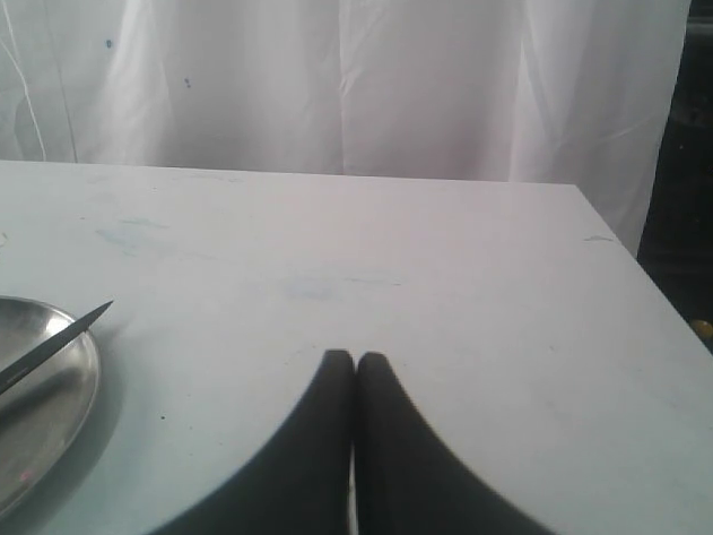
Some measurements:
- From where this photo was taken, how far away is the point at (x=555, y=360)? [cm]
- around 41.1 centimeters
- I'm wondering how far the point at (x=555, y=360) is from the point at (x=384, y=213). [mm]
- around 285 millimeters
